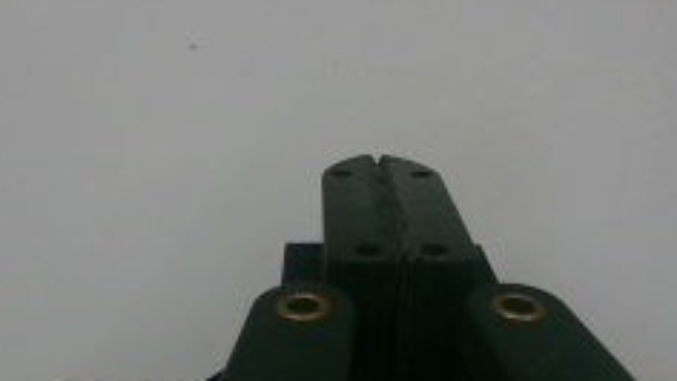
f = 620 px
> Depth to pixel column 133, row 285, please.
14.6 centimetres
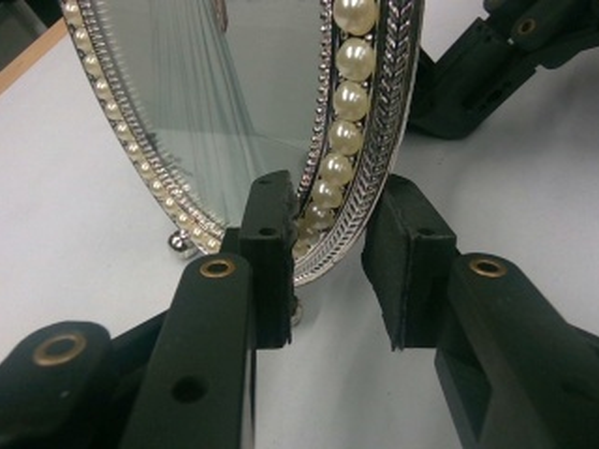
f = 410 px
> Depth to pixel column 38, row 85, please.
31.2 centimetres
